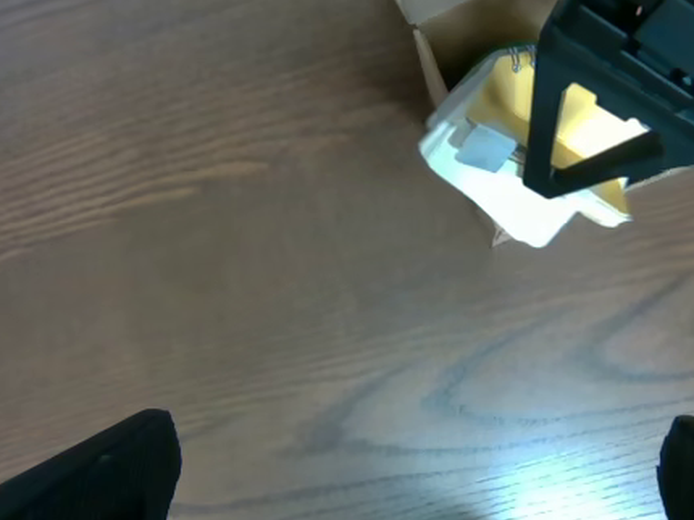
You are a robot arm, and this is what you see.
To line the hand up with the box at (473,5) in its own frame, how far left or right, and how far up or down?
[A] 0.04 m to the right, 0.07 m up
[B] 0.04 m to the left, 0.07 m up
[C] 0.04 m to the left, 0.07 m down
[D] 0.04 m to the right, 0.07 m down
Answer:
[A] 0.04 m to the right, 0.07 m up
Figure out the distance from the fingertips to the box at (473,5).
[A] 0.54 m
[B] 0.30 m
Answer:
[B] 0.30 m
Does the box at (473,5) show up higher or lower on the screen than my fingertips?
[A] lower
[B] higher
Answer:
[B] higher
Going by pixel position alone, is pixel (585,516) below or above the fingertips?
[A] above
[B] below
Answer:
[B] below
